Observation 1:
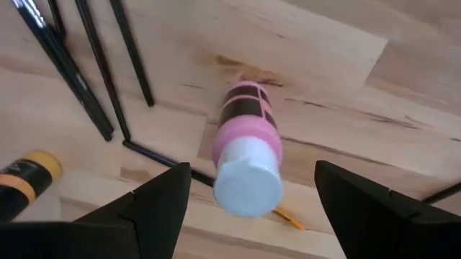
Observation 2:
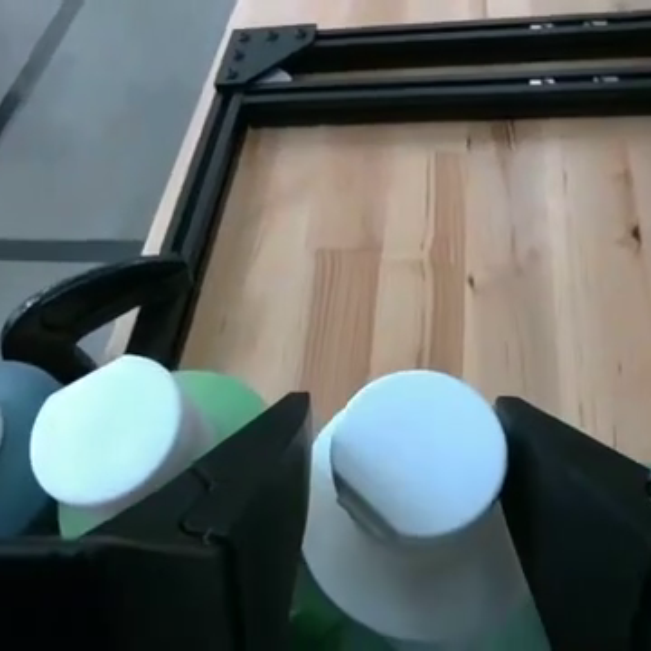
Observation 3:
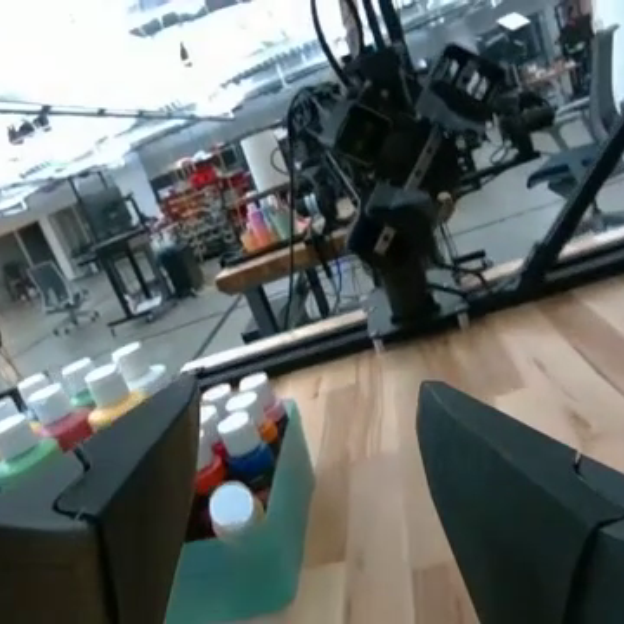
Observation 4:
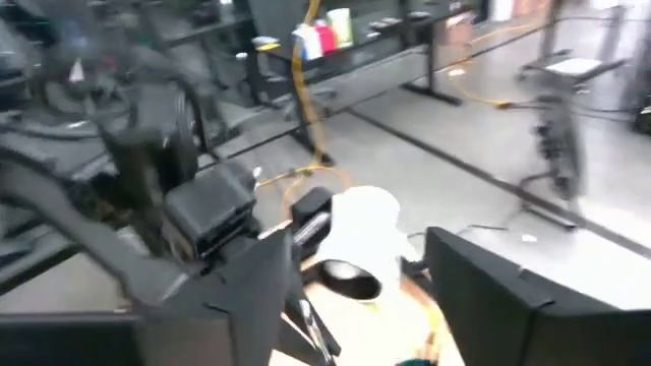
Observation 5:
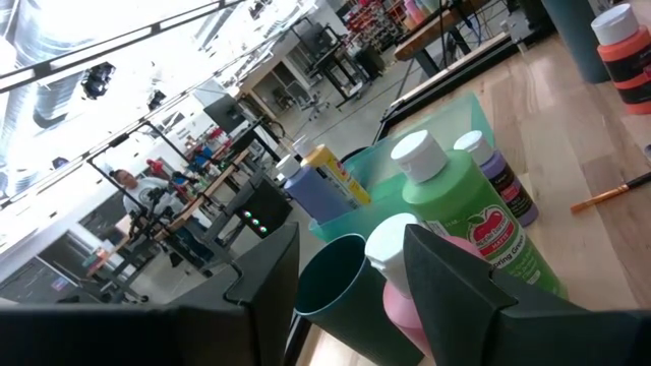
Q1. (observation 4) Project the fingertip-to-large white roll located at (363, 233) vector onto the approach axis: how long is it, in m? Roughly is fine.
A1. Only counting the approach direction, the large white roll located at (363, 233) is forward of the fingertip plane by 0.33 meters.

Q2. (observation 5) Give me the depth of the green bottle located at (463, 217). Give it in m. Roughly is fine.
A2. The green bottle located at (463, 217) sits 0.19 meters from the camera.

